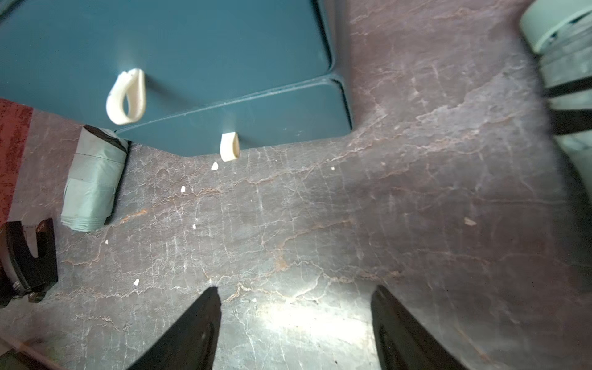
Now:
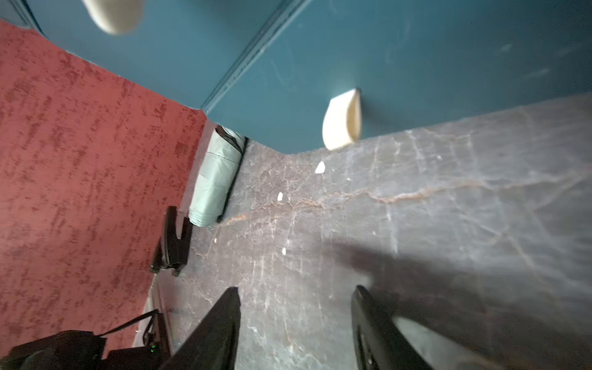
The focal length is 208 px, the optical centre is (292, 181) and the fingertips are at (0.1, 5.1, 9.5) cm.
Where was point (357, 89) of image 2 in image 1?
[236, 132]
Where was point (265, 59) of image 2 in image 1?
[186, 117]
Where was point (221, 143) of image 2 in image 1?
[101, 144]
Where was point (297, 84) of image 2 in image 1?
[204, 127]
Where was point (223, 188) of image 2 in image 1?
[110, 189]
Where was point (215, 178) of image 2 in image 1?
[99, 180]
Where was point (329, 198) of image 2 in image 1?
[223, 185]
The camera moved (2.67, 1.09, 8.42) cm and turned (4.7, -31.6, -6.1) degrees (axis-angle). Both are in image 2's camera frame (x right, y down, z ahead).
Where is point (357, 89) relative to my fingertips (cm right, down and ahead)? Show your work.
In image 1: (236, 132)
Lens distortion: small
Without the rotation = (236, 132) rotated by (-4.7, 31.6, 6.1) degrees = (358, 150)
Disparity in y = 150 − 89 = 61 px
Pixels from centre = 150 − 181 = -31 px
Depth = (focal length × move down − pixels from centre × move ahead) ÷ disparity = (208 × 1.09 − (-31) × 8.42) ÷ 61 = (226.72 − (-261.02)) ÷ 61 = 487.74 ÷ 61 = 8.0 cm
Right of the camera ≈ 2.5 cm
Down from the camera ≈ -3.3 cm
From the fingertips = (right, down, depth) − fingertips = (2.5, -3.3, 8.0) − (0.1, 5.1, 9.5) = (2.4, -8.4, -1.5) cm
Between the fingers? no
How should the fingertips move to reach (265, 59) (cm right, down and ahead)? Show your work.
In image 1: (186, 117)
Lens distortion: small
Without the rotation = (186, 117) rotated by (-4.7, 31.6, 6.1) degrees = (315, 137)
Disparity in y = 137 − 59 = 78 px
Pixels from centre = 137 − 181 = -44 px
Depth = (focal length × move down − pixels from centre × move ahead) ÷ disparity = (208 × 1.09 − (-44) × 8.42) ÷ 78 = (226.72 − (-370.48)) ÷ 78 = 597.2 ÷ 78 = 7.7 cm
Right of the camera ≈ -1.0 cm
Down from the camera ≈ -4.2 cm
From the fingertips = (right, down, depth) − fingertips = (-1.0, -4.2, 7.7) − (0.1, 5.1, 9.5) = (-1.1, -9.3, -1.8) cm
Between the fingers? no
